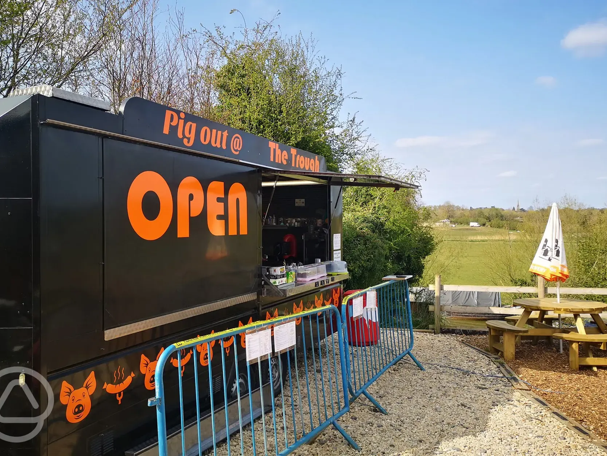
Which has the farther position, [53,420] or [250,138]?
[250,138]

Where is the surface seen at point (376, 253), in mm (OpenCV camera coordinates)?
(1923, 679, 11921)

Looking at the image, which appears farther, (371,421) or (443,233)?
(443,233)

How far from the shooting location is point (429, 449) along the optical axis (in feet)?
13.6

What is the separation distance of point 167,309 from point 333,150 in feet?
43.8

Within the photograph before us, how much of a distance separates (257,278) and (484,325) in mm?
6717

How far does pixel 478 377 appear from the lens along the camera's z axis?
627cm

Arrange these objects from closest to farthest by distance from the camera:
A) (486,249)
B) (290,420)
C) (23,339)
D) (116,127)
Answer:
(23,339)
(116,127)
(290,420)
(486,249)

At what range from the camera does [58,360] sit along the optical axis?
2737 millimetres

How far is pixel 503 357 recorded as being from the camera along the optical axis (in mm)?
7235

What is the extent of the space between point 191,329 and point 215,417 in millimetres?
818

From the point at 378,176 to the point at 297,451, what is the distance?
303 cm

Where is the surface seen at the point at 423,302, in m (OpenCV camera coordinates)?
(3.10, 1.92, 11.67)

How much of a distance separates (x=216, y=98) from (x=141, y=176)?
468 inches

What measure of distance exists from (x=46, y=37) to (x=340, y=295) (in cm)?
838

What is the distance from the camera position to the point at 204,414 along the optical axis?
12.8 feet

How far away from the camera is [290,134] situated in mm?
14255

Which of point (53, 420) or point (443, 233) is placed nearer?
point (53, 420)

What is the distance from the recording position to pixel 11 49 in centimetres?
919

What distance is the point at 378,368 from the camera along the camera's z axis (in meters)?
6.25

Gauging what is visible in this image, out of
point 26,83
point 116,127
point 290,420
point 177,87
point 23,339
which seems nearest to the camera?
point 23,339

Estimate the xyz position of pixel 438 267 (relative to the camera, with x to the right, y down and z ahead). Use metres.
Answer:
(4.62, 1.35, 15.45)

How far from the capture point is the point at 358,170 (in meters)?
14.3
